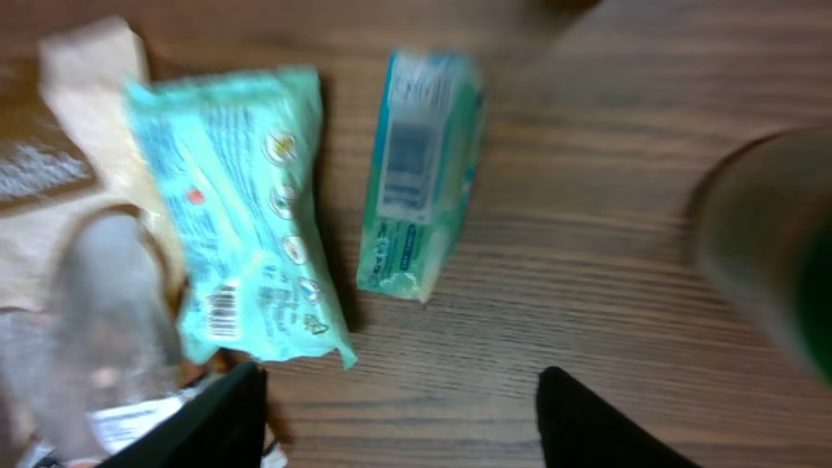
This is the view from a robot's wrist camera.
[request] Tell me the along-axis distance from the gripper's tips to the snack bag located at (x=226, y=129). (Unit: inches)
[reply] Roughly 3.2 inches.
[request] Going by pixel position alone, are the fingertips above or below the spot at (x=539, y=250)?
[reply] In the frame, the fingertips are below the spot at (x=539, y=250).
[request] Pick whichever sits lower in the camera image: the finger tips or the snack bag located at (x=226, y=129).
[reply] In the camera image, the finger tips appear lower than the snack bag located at (x=226, y=129).
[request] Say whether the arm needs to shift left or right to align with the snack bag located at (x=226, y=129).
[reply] Left, no doubt.
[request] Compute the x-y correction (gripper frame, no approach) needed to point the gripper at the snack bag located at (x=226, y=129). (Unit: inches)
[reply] Move the gripper 2.6 inches to the left and 1.7 inches up.
